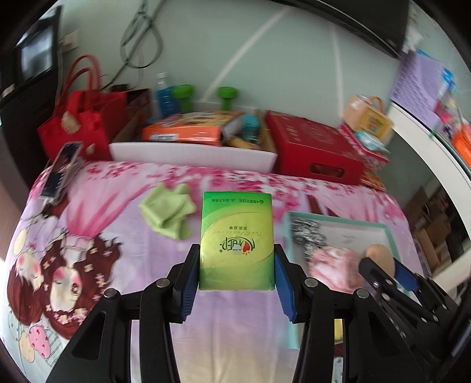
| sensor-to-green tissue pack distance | 10.2 cm |
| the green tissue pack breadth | 4.3 cm |
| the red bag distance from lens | 29.2 cm |
